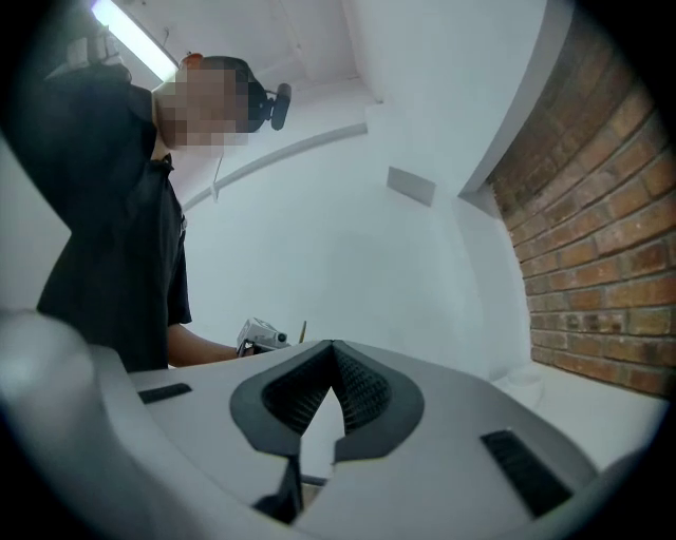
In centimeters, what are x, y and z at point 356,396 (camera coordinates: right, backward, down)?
(1.1, -7.3, 7.2)

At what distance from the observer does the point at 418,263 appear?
637mm

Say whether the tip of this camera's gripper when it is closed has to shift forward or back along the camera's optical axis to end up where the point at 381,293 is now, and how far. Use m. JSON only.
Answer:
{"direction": "forward", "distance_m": 0.540}

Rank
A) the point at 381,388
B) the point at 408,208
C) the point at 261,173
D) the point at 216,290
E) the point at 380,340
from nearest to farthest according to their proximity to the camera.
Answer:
the point at 381,388 < the point at 380,340 < the point at 408,208 < the point at 216,290 < the point at 261,173

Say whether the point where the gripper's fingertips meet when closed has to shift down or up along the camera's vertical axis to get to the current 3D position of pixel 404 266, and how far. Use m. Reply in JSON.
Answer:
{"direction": "up", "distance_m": 0.054}

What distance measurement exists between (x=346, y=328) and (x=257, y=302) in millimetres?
481

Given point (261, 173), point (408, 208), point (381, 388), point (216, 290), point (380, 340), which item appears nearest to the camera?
point (381, 388)

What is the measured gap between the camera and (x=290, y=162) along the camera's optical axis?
0.940 m

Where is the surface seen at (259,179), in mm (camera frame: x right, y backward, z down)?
(-545, -972, -609)

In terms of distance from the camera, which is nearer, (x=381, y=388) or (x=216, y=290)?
(x=381, y=388)

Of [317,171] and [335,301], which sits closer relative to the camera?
[335,301]

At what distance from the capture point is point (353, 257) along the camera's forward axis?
70.8cm

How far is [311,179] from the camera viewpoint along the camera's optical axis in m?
0.862

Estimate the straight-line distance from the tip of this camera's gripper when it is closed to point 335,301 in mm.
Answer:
588

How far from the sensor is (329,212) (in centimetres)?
78.6

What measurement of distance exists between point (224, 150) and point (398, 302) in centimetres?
193.5

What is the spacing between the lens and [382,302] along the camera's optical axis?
2.093ft

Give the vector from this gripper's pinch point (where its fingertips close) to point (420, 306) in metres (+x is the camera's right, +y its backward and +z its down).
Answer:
(0.347, -0.489, 0.110)

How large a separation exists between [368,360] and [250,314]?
85.9 cm

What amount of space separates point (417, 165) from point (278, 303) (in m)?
0.902

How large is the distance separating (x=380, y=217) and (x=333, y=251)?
27.7cm

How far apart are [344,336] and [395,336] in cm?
21.0

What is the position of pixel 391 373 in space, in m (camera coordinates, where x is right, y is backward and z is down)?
(0.025, -0.064, 0.050)

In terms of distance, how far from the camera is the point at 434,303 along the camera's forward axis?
1.913 ft

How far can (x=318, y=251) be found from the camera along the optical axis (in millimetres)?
753

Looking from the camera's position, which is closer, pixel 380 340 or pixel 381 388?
pixel 381 388

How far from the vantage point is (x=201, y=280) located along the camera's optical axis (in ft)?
2.966
